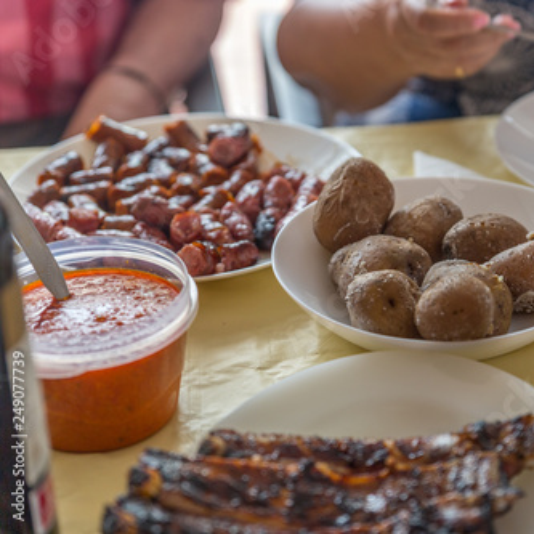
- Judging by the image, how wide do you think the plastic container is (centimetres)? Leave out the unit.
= 11.4
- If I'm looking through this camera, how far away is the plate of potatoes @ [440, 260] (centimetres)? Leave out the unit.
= 86.4
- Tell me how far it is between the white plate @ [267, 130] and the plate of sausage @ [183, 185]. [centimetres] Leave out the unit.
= 12.0
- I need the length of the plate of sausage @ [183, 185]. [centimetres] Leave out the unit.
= 24.3
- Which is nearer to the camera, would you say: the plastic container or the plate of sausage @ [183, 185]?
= plastic container
